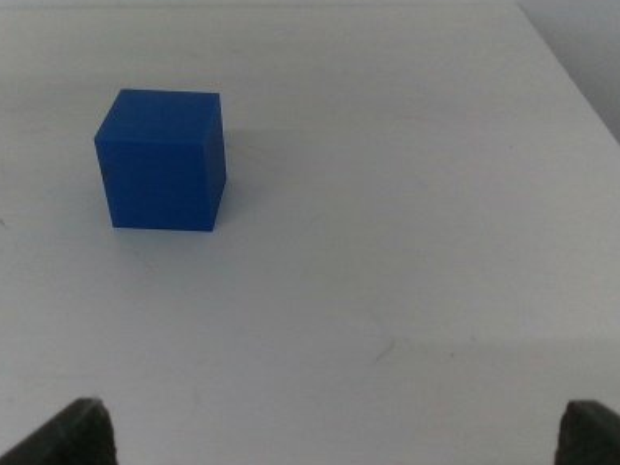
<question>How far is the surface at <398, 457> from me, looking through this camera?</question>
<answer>26.1 centimeters.</answer>
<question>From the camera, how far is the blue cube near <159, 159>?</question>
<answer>34.0 centimeters.</answer>
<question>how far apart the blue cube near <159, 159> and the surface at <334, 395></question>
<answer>13.9 centimeters.</answer>
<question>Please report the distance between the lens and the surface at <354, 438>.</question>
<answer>26.8 centimeters.</answer>
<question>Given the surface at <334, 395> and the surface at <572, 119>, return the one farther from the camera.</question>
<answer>The surface at <572, 119>.</answer>
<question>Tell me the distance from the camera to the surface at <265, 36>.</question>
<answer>56.8 centimeters.</answer>
